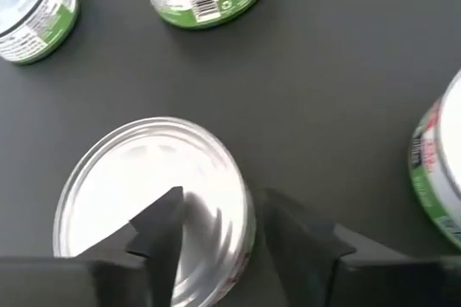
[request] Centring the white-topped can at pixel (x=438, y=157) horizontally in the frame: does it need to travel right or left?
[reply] left
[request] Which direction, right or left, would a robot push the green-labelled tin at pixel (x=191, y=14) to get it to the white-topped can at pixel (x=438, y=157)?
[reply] right
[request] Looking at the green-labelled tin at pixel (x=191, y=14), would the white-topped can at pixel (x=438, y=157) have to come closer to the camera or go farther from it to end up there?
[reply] farther
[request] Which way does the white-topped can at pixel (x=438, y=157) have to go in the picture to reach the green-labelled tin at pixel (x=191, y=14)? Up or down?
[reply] up
